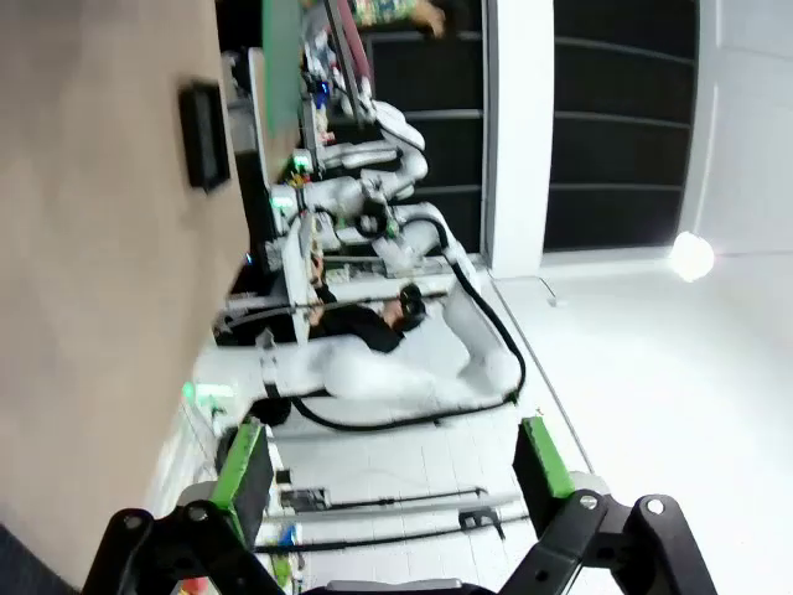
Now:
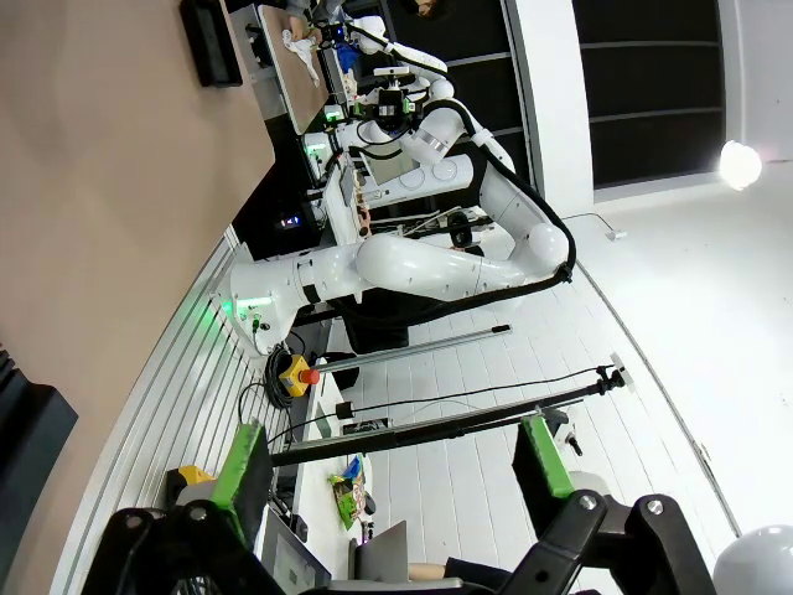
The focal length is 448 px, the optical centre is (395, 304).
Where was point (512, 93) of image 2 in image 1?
[477, 152]
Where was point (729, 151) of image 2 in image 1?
[684, 242]
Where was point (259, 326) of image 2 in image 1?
[217, 411]
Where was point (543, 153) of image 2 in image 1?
[497, 214]
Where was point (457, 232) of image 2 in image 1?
[408, 302]
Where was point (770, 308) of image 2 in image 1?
[700, 391]
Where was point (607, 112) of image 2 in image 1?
[569, 180]
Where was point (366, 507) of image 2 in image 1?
[296, 567]
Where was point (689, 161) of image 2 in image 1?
[640, 236]
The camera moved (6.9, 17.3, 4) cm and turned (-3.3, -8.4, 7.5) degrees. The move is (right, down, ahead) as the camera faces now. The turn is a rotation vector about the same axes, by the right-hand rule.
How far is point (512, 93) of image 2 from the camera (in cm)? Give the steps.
Match in image 1: (477, 152)
Lens distortion: too large to triangulate
Depth ≈ 429.3 cm
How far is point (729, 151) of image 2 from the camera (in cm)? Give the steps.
Match in image 1: (684, 242)
Lens distortion: too large to triangulate
Depth ≈ 230.6 cm
